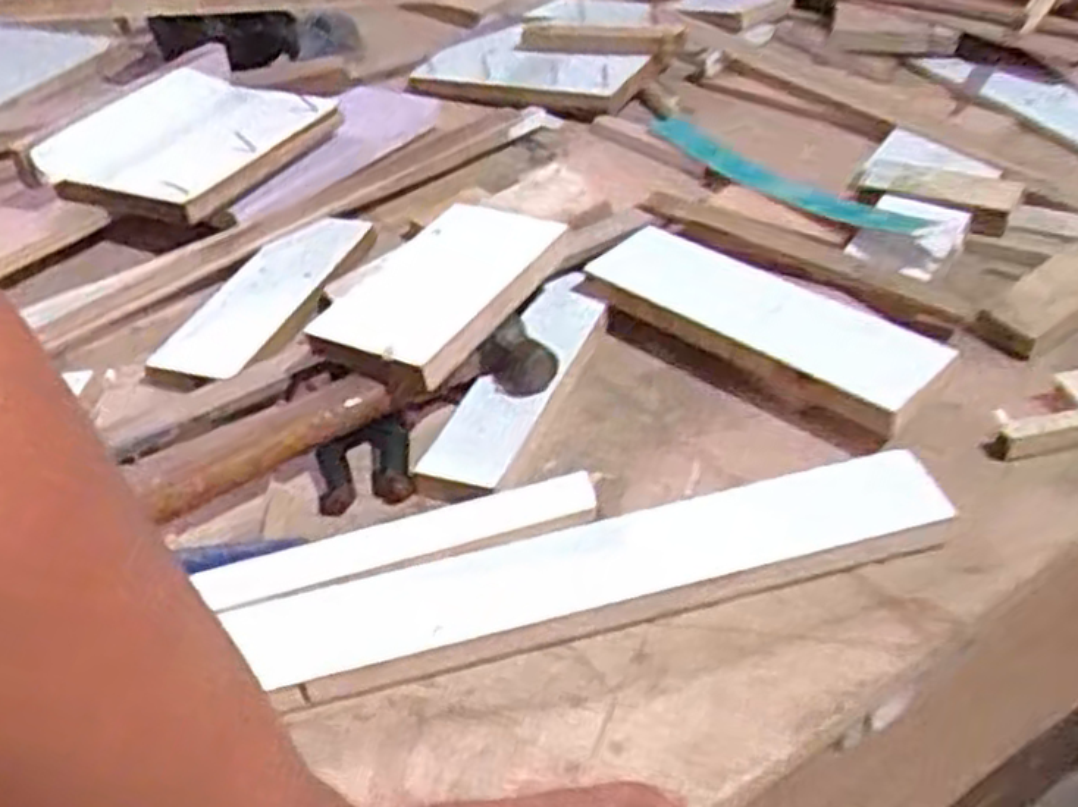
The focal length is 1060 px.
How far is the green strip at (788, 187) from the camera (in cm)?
76.6
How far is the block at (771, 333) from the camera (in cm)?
62.1
